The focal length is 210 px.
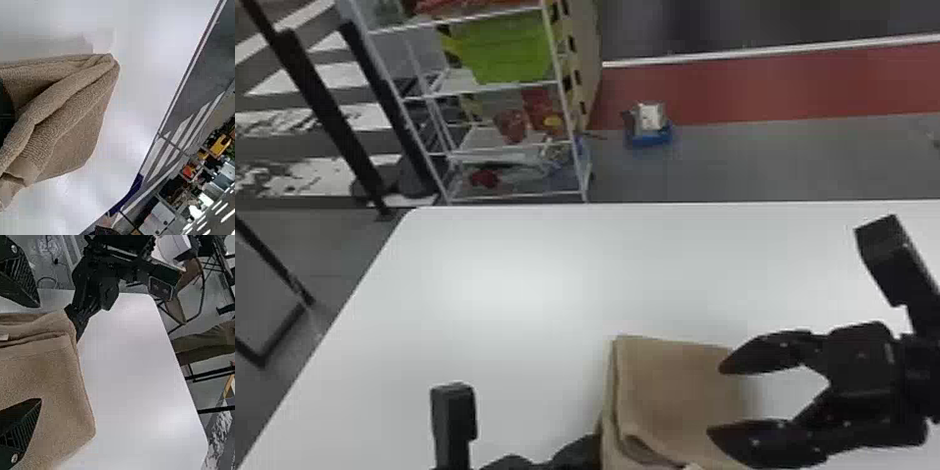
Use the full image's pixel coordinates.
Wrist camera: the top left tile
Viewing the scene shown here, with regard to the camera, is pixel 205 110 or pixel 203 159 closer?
pixel 205 110

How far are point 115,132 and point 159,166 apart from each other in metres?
5.66

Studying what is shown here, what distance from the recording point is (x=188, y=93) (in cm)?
395.2

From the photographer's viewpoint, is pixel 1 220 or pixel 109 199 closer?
pixel 1 220

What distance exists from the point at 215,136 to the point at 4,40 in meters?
10.28

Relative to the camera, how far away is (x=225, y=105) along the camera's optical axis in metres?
7.80

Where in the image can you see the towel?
(73, 132)

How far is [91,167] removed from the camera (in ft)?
1.64

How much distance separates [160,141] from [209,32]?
2195 mm

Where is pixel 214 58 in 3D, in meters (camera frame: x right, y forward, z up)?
(1.611, 3.865, 1.008)

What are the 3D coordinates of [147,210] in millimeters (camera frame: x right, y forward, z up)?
(1220, 9245, -3921)

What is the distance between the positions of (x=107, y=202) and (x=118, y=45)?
0.62 m

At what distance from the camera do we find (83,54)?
0.27m

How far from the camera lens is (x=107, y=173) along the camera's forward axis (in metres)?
0.60

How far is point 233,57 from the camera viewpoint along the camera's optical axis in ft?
15.72

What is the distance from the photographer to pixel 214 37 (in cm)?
329.0

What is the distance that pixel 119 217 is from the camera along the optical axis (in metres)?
6.35

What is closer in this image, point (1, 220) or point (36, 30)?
point (36, 30)
